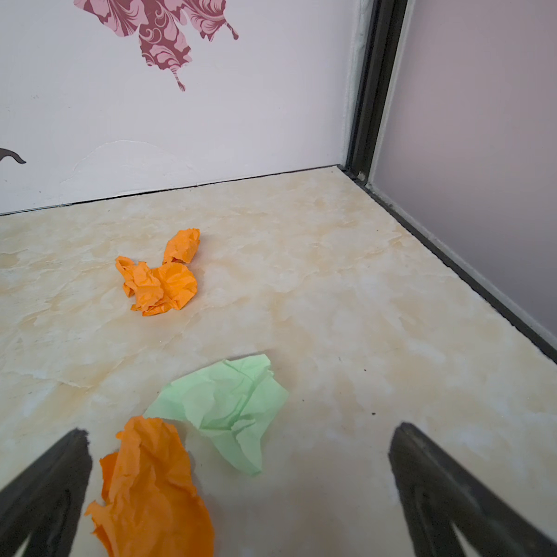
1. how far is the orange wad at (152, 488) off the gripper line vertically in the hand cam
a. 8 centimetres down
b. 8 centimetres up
a.
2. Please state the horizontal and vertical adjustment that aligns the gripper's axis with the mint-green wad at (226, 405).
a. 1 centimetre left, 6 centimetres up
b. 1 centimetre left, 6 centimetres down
b.
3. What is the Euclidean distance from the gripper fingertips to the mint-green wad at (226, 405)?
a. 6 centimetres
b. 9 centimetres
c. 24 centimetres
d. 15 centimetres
b.
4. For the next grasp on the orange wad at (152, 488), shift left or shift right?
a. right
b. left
b.
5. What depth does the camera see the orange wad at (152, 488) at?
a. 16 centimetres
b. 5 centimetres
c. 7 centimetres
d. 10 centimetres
a.
